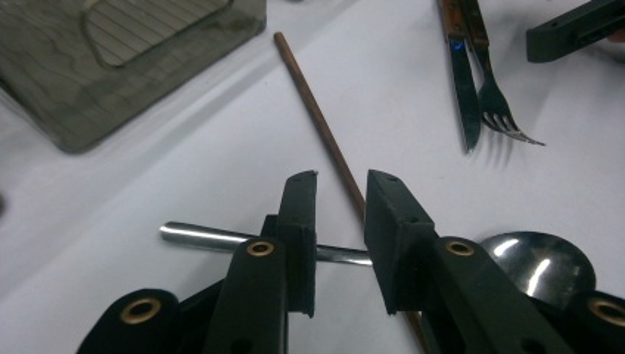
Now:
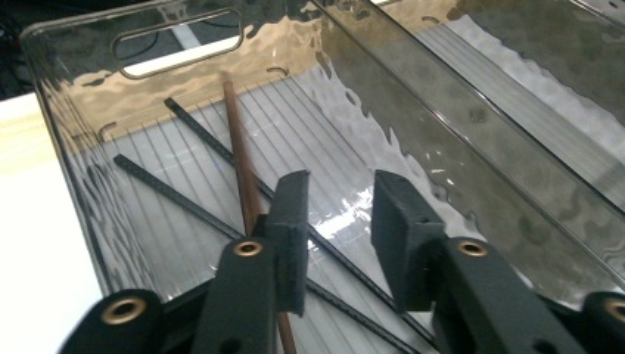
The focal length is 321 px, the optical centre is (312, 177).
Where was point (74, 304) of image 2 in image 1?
out of view
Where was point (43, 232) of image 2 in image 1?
out of view
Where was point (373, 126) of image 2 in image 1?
out of view
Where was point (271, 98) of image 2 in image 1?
out of view
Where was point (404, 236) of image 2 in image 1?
on the gripper
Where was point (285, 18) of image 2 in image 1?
out of view
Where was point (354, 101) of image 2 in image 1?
out of view
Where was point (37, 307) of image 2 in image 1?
out of view
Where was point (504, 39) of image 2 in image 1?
out of view
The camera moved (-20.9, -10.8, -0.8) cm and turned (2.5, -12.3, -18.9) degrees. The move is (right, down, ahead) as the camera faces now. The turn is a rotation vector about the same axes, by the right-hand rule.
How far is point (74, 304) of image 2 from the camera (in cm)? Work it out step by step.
In image 1: out of view, so can't triangulate
Depth ≈ 16.3 cm
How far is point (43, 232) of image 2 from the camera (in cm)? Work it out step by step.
In image 1: out of view, so can't triangulate
Depth ≈ 18.1 cm
